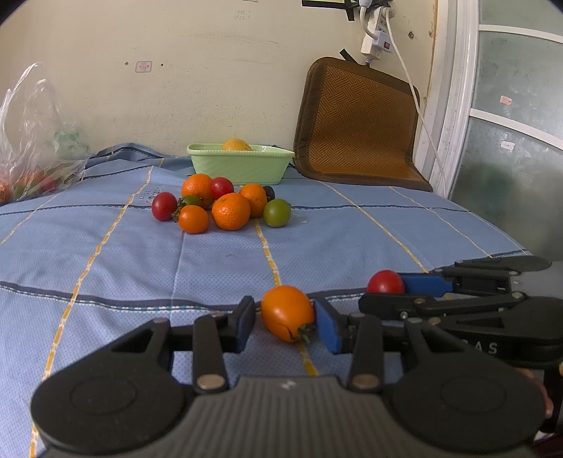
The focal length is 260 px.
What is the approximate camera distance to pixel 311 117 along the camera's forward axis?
1.741ft

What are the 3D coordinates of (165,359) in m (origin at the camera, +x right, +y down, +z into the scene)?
(-0.039, 0.037, 0.071)

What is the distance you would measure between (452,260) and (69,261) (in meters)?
0.393

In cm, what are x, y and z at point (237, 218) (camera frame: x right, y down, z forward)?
(-4.8, -2.3, 24.4)

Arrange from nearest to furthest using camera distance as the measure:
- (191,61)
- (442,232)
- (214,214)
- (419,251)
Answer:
(214,214) < (419,251) < (442,232) < (191,61)

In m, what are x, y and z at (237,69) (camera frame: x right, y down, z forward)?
(-0.104, -0.352, 0.445)

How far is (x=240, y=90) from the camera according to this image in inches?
18.47

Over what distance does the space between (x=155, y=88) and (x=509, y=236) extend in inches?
30.12

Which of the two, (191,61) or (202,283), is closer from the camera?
(202,283)

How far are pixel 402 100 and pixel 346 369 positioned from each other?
0.681 meters

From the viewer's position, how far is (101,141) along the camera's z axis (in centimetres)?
41.0

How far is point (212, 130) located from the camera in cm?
49.5

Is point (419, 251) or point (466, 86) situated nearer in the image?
point (419, 251)

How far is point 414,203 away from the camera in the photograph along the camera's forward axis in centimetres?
43.3

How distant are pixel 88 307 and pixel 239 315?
0.373 ft

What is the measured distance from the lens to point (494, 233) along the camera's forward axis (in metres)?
0.382

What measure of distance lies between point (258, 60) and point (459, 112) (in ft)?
1.736

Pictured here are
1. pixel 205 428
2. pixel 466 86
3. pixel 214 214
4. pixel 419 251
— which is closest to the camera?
pixel 205 428

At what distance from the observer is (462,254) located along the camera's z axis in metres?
0.284

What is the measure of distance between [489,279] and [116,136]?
616 millimetres

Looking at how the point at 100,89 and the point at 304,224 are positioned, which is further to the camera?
the point at 100,89

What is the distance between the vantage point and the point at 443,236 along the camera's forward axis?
0.321 meters

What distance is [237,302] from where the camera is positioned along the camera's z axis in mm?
169
